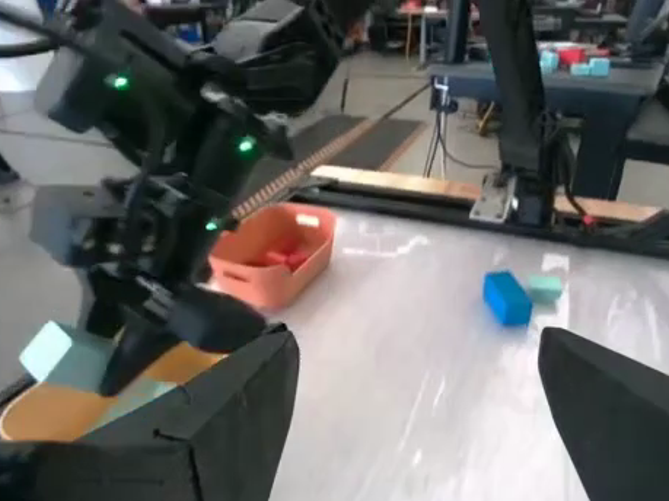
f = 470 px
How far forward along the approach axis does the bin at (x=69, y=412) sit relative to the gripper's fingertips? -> 198 mm
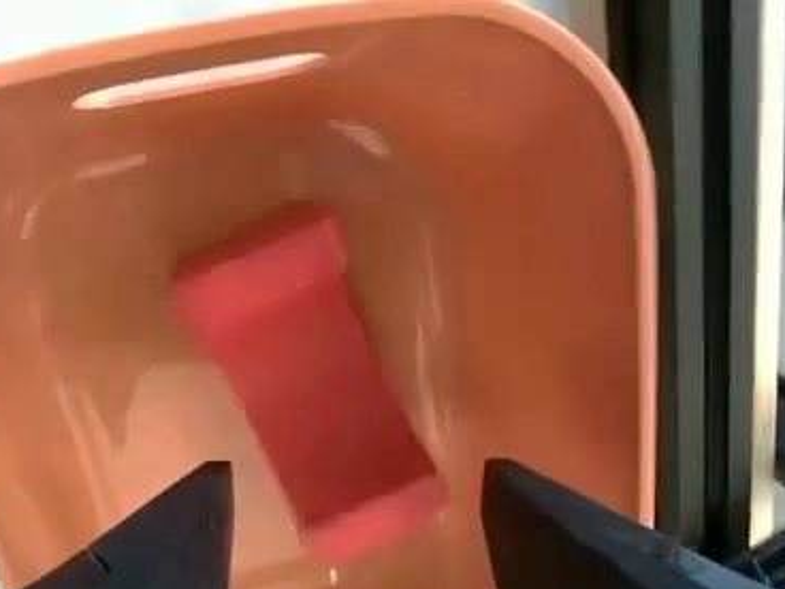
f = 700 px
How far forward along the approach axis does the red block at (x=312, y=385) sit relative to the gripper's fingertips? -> 40 mm
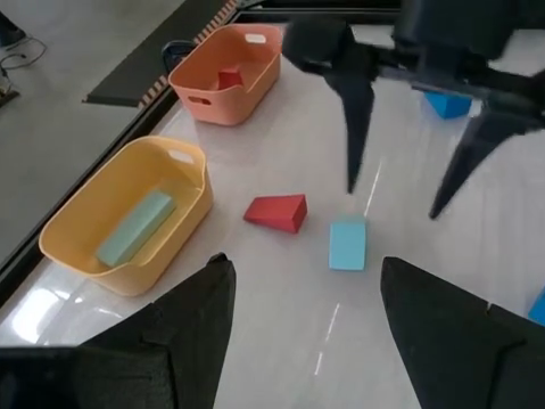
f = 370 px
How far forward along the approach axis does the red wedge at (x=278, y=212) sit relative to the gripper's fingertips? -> 226 mm
